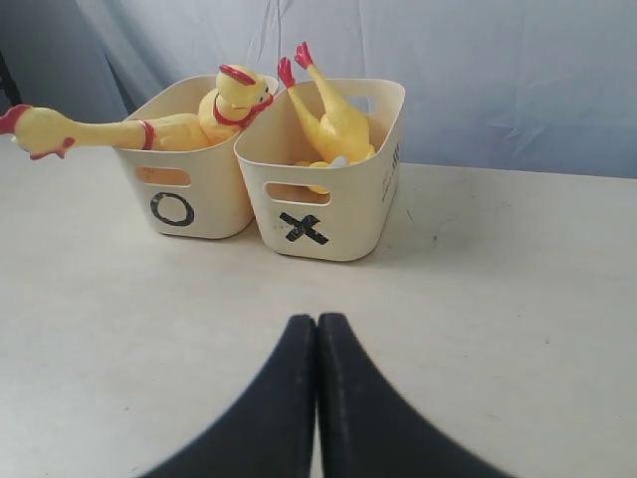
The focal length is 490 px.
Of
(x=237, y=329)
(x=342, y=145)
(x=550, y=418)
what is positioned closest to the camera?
(x=550, y=418)

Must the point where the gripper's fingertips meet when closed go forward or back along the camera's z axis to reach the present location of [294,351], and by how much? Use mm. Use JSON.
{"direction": "back", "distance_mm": 24}

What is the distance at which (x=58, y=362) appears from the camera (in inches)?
20.63

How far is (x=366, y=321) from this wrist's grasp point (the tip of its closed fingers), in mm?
410

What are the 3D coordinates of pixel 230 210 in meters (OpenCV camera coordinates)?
(-0.113, -0.010, 0.636)

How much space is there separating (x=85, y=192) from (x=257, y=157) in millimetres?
363

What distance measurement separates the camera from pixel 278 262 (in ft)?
2.007

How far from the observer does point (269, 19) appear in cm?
85.5

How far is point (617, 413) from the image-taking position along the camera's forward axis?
1.341 feet

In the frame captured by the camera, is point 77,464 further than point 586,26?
No

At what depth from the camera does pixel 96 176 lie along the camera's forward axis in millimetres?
849

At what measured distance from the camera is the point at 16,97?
1140 mm

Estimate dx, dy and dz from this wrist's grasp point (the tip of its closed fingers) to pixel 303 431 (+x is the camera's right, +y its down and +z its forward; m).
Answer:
(-0.001, -0.001, -0.050)

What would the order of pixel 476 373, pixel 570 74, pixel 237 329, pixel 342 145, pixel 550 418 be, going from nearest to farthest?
pixel 550 418 < pixel 476 373 < pixel 237 329 < pixel 342 145 < pixel 570 74

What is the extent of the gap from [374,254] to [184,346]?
0.244m

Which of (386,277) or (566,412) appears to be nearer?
(566,412)

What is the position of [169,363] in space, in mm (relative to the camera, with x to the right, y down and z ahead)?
(-151, 150, 505)

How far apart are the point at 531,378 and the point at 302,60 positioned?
1.538 feet

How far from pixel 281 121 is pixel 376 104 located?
13.7cm

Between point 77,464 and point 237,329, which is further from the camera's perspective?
point 237,329

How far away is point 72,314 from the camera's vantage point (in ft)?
1.908

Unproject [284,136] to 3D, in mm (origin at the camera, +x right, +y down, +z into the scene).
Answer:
(-47, -115, 694)

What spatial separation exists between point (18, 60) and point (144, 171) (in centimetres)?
104.7

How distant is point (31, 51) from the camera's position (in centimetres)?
132.8

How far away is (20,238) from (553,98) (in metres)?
0.825

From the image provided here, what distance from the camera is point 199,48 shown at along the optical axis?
0.961 metres

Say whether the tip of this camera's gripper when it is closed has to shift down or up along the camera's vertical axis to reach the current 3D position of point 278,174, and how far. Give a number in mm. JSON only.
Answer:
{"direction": "up", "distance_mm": 78}
